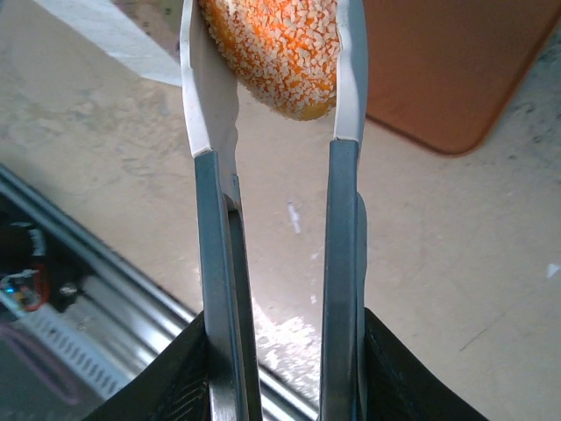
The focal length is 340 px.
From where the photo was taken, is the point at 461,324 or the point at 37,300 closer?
the point at 461,324

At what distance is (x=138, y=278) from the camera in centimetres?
41.1

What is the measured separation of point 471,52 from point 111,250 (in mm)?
453

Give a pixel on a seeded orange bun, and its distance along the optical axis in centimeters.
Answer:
[280, 52], 11.5 centimeters

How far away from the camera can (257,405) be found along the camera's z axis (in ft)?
0.301

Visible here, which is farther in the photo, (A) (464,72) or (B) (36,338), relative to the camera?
(B) (36,338)

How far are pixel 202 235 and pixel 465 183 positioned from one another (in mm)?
313

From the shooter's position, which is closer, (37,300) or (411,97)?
(411,97)

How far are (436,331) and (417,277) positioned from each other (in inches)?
2.11

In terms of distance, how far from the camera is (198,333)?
3.01 inches

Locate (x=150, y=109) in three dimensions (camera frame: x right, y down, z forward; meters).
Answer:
(-0.160, -0.122, 0.421)

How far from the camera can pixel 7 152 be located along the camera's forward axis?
475 mm

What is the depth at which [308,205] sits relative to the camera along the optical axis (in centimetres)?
36.5

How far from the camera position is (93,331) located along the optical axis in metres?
0.422

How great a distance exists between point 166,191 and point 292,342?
22.3 centimetres

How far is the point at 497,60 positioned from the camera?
12.79 inches

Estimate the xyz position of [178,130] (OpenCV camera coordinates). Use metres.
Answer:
(-0.122, -0.093, 0.410)

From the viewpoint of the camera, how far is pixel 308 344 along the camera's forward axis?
0.356 metres
